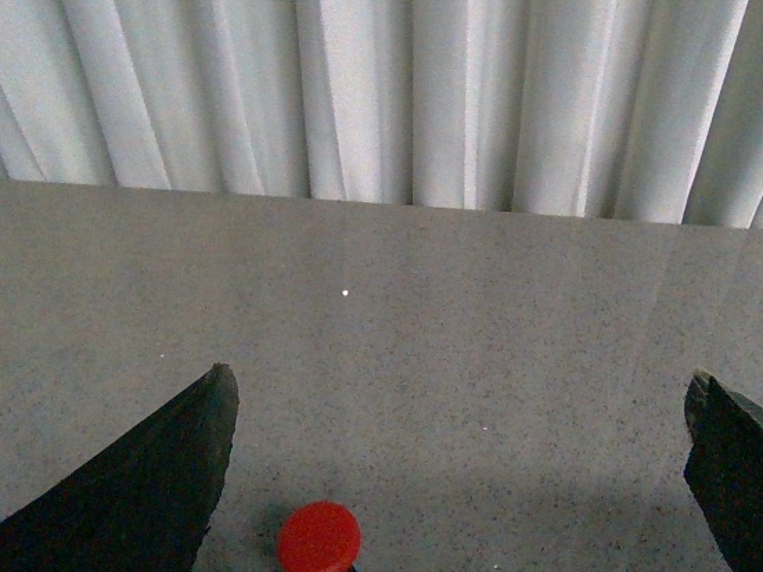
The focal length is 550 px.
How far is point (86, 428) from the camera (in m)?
0.400
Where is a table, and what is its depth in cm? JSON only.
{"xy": [519, 316], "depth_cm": 51.9}
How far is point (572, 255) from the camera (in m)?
0.626
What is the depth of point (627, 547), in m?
0.321
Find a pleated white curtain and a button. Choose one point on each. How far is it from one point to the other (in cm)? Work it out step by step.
Pleated white curtain: at (407, 67), depth: about 63.1 cm
Button: at (317, 542), depth: about 24.7 cm
Difference in the image plane: about 35.6 cm
Depth difference = 63.1 - 24.7 = 38.4 cm
Distance = sqrt(difference in the image plane^2 + depth difference^2) = sqrt(35.6^2 + 38.4^2) = 52.4 cm
